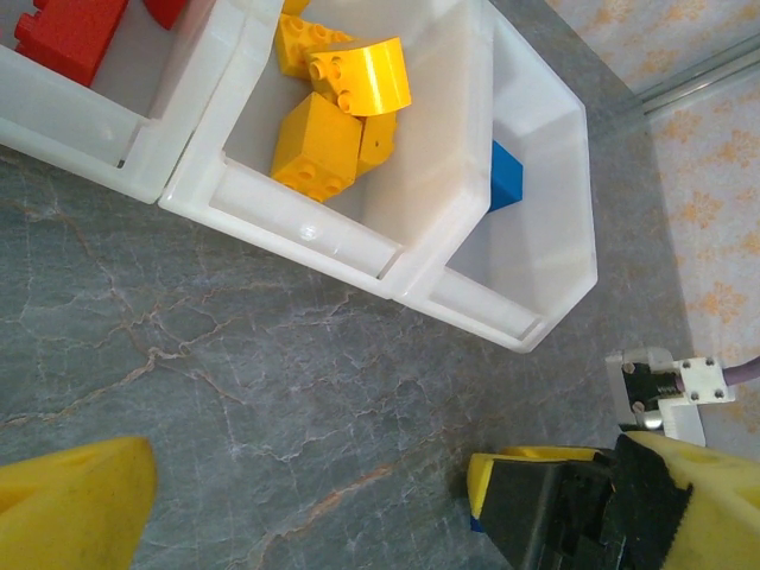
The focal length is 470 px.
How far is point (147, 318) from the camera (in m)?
0.190
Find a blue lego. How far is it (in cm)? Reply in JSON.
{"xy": [505, 166], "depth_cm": 33.2}
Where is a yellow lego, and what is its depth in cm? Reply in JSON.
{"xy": [321, 137], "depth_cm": 22.5}
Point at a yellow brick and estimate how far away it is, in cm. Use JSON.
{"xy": [375, 149], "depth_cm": 24.9}
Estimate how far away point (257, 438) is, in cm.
20.8
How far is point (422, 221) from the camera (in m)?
0.230
